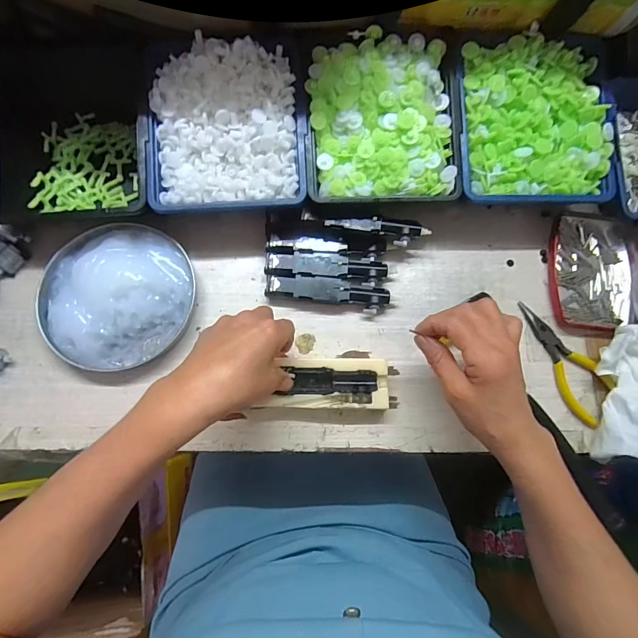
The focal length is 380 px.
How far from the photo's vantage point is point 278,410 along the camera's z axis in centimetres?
36.0

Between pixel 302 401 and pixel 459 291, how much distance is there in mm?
194

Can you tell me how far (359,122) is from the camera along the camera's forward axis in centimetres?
35.8

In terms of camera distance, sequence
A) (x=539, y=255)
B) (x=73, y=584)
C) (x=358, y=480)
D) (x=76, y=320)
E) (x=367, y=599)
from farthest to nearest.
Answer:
(x=358, y=480)
(x=539, y=255)
(x=76, y=320)
(x=367, y=599)
(x=73, y=584)

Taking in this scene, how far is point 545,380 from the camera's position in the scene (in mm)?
372

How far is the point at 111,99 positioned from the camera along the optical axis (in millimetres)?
465

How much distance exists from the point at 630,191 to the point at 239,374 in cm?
41.7

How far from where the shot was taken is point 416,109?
0.356m

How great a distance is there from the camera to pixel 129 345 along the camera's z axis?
373mm

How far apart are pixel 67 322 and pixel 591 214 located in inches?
21.38

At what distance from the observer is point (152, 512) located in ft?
1.993

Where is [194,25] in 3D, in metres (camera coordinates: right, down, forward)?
(-0.115, -0.270, 0.354)

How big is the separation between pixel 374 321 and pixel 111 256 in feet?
0.852

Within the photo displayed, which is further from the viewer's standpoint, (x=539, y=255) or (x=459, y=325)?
(x=539, y=255)

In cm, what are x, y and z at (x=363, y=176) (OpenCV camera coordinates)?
(4.2, -13.4, 36.0)

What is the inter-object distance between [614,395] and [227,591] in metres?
0.386

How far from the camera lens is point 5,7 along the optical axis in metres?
0.318

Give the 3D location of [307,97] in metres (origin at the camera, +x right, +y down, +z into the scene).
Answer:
(-0.011, -0.207, 0.359)

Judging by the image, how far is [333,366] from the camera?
35.0 centimetres

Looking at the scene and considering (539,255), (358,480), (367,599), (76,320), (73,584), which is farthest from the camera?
(358,480)

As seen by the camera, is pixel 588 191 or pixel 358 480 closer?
pixel 588 191

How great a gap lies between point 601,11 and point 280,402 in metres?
0.443

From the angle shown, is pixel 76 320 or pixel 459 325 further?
pixel 76 320
